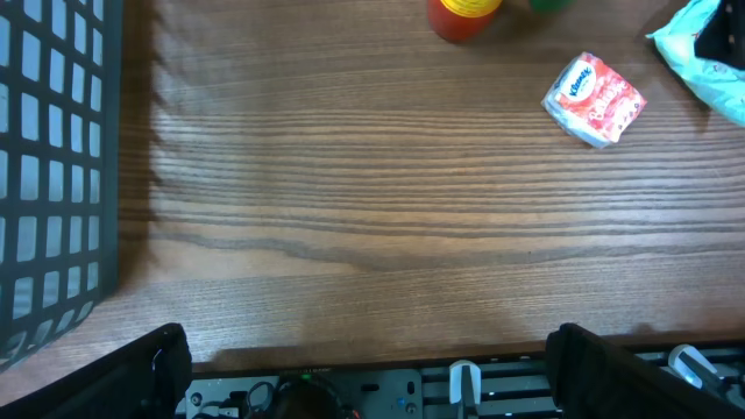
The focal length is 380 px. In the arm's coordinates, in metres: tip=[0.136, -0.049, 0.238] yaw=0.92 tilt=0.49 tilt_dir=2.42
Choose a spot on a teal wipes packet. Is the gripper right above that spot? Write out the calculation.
Teal wipes packet: at (715, 80)
Spot straight below the gripper: (363, 255)
Offset right in the image ≈ 0.301 m
Offset up in the image ≈ 0.155 m
Image right, in the arm's axes = (cos(yaw), sin(yaw)) = (cos(0.92), sin(0.92)) = (0.606, 0.796)
Image up, in the arm's axes = (-sin(yaw), cos(yaw)) = (-0.796, 0.606)
Move = offset right × image right + offset up × image up = 0.301 × (0.606, 0.796) + 0.155 × (-0.796, 0.606) = (0.059, 0.334) m
Goal = tip + move = (0.136, -0.049) + (0.059, 0.334) = (0.195, 0.285) m
Length of the move = √(0.059² + 0.334²) = 0.339 m
Lined up (within 0.02 m)? 0.339 ≥ 0.02, so no
